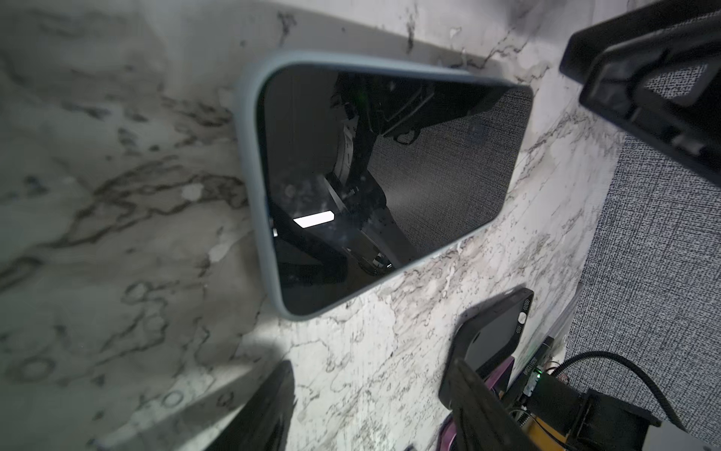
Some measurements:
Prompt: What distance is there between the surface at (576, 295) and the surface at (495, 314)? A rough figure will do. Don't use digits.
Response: Four hundred ninety-six millimetres.

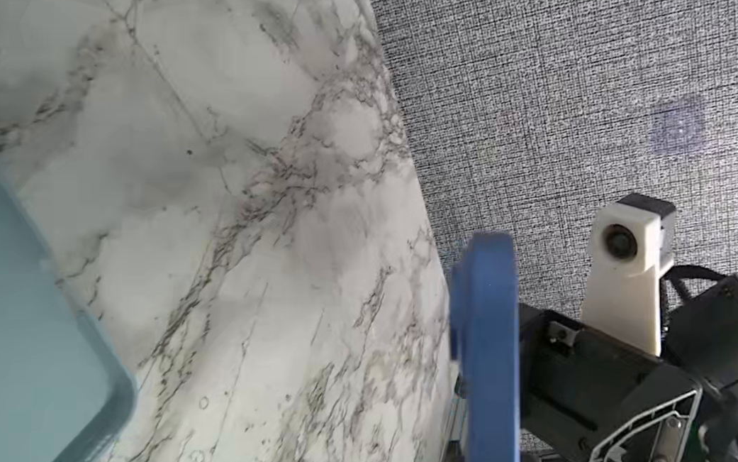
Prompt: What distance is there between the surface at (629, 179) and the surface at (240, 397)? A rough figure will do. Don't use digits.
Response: Five hundred twenty-eight millimetres.

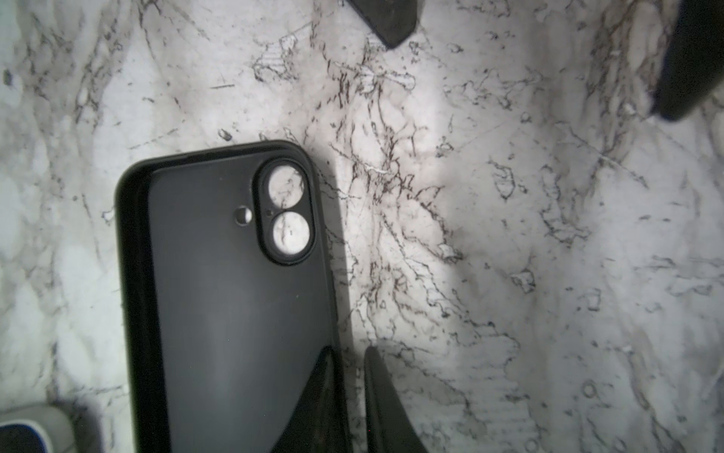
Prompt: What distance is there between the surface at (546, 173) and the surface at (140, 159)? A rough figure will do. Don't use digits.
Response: One hundred seventy-one millimetres.

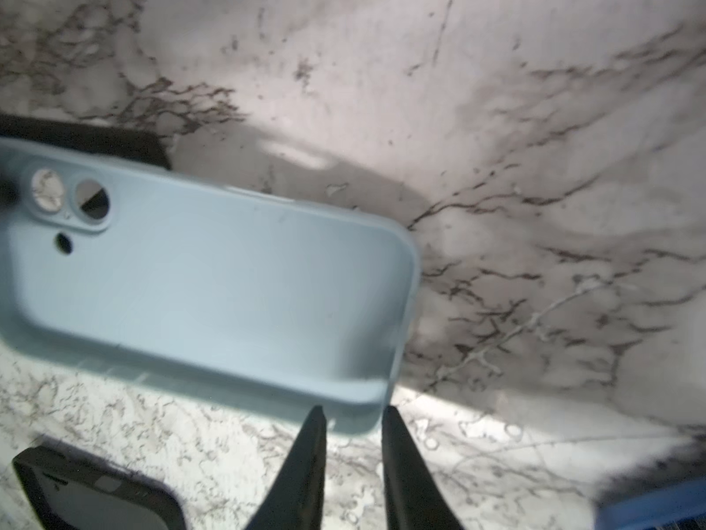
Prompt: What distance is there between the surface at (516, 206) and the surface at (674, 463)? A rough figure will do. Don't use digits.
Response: Eighty-two millimetres.

